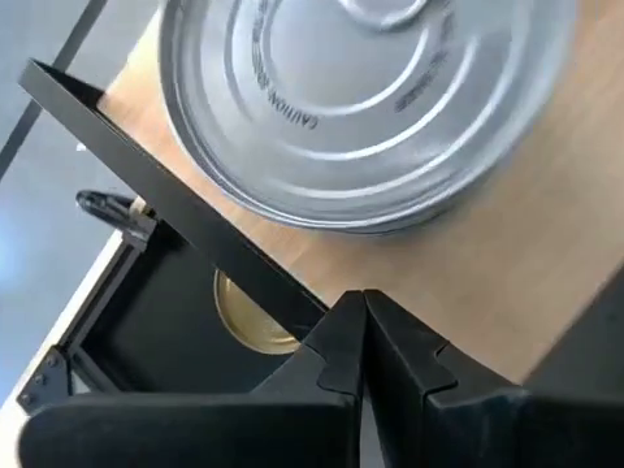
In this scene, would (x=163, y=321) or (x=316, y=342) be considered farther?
(x=163, y=321)

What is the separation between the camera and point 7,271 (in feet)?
5.392

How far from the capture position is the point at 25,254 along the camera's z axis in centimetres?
161.5

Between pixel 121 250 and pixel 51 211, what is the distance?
4.872 feet

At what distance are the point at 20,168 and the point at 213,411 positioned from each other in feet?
6.500

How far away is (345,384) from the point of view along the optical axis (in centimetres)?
6.0

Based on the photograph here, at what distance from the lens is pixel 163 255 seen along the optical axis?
349 millimetres

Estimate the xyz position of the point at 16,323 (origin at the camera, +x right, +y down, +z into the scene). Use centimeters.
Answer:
(-111.2, 33.5, 160.9)

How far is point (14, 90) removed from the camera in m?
1.671

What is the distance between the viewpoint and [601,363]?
0.243m

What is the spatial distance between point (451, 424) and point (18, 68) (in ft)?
6.884

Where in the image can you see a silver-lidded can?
(363,105)

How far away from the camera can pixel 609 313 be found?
0.244 meters

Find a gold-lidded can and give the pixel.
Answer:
(250,319)

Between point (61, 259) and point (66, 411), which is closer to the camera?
point (66, 411)

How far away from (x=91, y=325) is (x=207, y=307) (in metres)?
0.105

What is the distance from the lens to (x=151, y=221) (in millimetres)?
330

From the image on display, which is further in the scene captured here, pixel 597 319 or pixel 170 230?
pixel 170 230

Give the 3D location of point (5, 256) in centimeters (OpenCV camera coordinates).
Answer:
(-117.8, 8.8, 165.1)
